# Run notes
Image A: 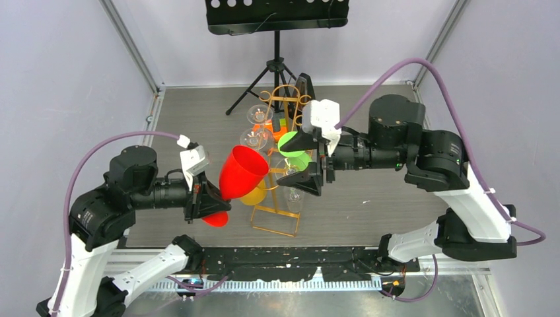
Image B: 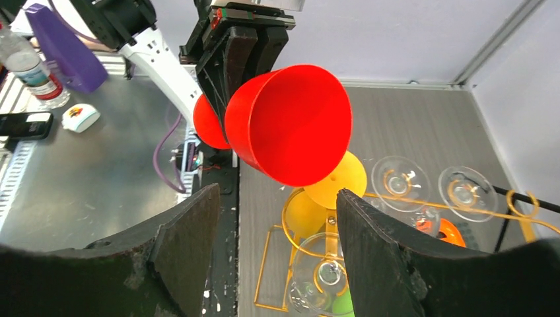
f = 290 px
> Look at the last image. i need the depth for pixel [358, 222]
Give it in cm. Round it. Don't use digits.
ten centimetres
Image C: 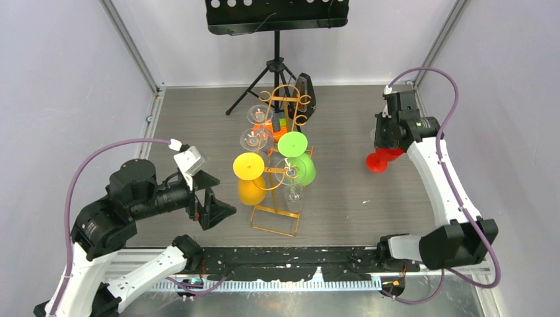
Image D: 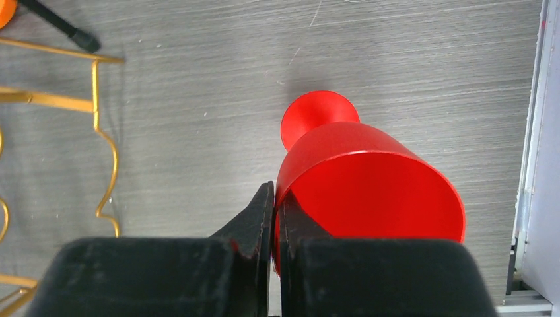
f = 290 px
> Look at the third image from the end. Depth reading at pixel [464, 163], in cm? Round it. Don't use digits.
seventy-six centimetres
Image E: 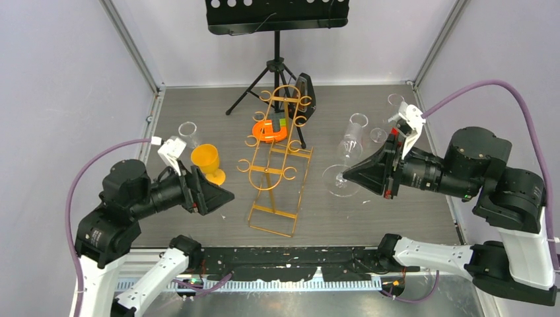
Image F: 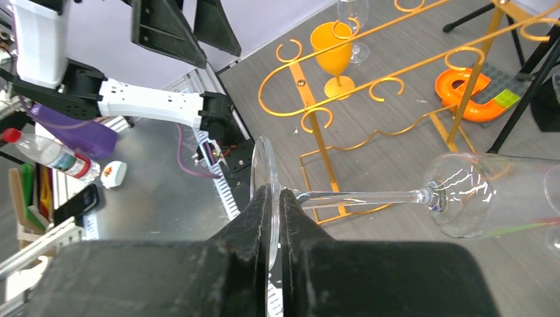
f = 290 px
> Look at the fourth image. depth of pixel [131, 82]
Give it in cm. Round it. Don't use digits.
thirty-three centimetres
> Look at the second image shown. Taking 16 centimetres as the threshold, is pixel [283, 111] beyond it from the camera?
yep
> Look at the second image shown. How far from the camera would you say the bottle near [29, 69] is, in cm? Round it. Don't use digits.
sixty-one centimetres
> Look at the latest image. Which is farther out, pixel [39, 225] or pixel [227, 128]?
pixel [39, 225]
